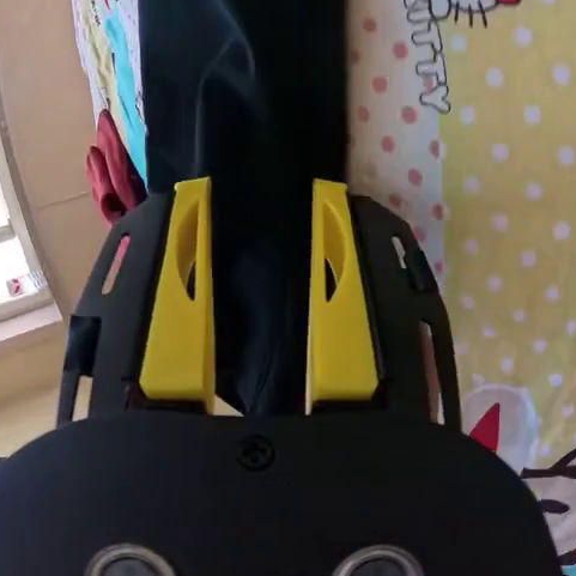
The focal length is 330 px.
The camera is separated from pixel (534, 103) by 9.1 centimeters.
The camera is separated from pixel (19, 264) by 128.9 centimeters.
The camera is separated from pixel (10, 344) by 128.3 centimeters.
